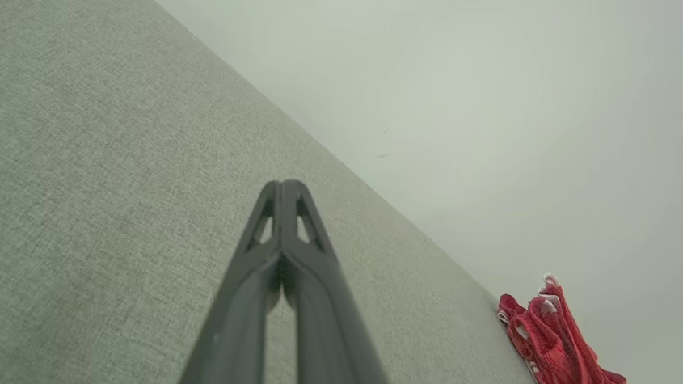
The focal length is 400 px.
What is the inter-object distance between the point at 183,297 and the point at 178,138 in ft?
0.328

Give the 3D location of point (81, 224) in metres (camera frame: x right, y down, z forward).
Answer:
(-0.106, 0.014, 0.147)

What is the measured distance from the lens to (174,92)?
0.250 meters

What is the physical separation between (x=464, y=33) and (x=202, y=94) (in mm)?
416

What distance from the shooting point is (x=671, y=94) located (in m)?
0.653

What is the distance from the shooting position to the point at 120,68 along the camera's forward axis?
219mm

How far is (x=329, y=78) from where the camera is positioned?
57.0 cm

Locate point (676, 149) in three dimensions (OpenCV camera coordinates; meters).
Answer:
(0.543, -0.070, 0.712)

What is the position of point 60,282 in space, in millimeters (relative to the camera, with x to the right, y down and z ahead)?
(-102, 34, 131)

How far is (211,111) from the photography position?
27.2 centimetres

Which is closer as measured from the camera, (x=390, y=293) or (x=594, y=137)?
(x=390, y=293)

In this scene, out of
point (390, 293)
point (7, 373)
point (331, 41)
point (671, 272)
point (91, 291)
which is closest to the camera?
point (7, 373)

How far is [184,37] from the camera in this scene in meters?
0.329

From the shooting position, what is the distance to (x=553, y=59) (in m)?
0.596

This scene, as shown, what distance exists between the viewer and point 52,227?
138mm

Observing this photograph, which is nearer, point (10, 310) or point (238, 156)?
point (10, 310)

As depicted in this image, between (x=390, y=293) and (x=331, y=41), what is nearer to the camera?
(x=390, y=293)

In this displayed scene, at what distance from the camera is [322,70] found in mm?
562

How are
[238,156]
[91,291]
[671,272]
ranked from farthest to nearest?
[671,272] → [238,156] → [91,291]

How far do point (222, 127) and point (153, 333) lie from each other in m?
0.159

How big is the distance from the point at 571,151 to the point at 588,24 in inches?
7.95

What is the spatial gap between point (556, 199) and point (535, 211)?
39 mm

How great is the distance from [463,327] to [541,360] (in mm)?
142
